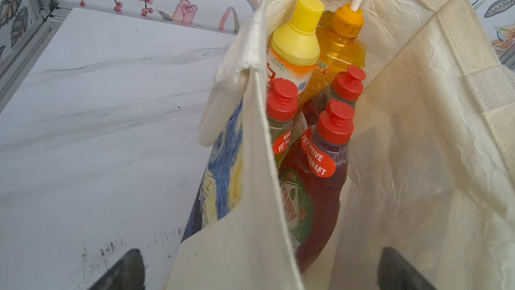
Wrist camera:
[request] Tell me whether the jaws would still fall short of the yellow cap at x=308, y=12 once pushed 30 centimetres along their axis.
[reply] Nope.
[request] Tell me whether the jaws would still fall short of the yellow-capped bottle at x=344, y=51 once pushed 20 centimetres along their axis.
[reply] Yep.
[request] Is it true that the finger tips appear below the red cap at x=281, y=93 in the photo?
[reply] Yep.
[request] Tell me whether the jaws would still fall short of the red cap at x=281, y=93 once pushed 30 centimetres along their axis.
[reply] Nope.
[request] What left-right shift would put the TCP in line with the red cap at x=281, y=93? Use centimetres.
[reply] right: 1.5
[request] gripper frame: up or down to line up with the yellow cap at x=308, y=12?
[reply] up
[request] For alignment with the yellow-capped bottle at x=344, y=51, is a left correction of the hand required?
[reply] Nope.
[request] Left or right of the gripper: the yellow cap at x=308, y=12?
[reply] right
